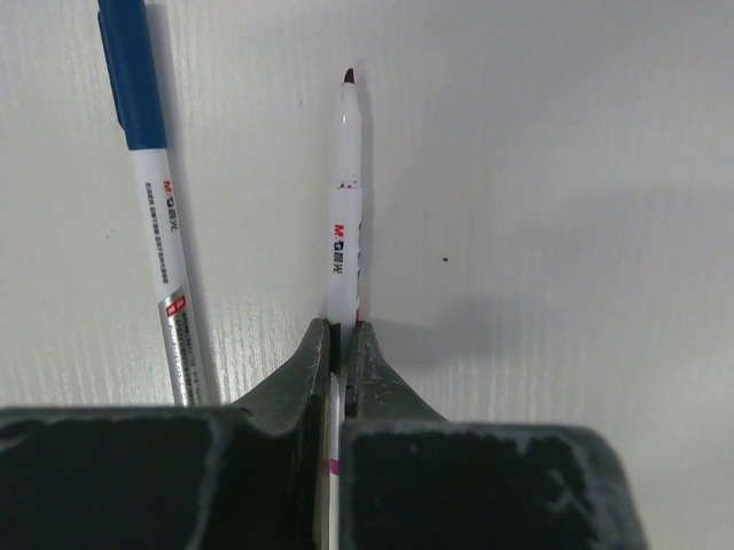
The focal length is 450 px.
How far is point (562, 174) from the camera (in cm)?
14.0
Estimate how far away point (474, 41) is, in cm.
13.1
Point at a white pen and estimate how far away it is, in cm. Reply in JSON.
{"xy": [345, 194], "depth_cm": 13.6}
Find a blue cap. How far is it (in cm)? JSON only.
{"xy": [123, 25], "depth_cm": 12.1}
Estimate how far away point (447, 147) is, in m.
0.14
